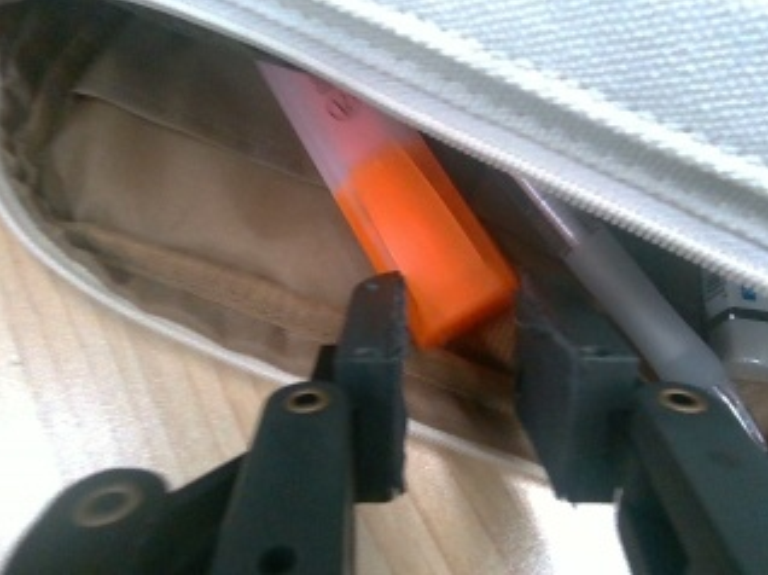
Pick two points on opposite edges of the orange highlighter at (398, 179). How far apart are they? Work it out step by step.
Real size ≈ 2.1 cm
Edges: (340, 212), (435, 158)
Size in pixels = √((435 − 340)² + (212 − 158)²) = 109 px
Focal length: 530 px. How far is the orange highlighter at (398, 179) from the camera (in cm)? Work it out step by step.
Depth = focal length × real size / size in pixels = 530 × 2.1 / 109 = 10.2 cm
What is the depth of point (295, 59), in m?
0.079
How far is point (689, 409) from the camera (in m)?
0.067
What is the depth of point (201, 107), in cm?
14.0
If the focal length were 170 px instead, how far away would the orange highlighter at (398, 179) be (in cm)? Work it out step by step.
Depth = focal length × real size / size in pixels = 170 × 2.1 / 109 = 3.3 cm
